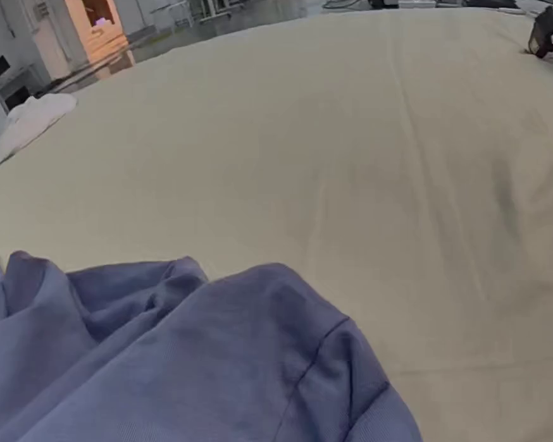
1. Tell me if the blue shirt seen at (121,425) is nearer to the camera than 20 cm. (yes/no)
yes
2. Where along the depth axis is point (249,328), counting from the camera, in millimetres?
approximately 140 mm
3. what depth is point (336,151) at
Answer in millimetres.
approximately 243 mm
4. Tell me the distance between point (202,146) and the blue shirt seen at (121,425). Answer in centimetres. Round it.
approximately 23 cm
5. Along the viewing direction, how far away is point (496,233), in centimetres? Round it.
approximately 16 cm
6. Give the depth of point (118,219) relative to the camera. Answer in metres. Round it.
approximately 0.26 m
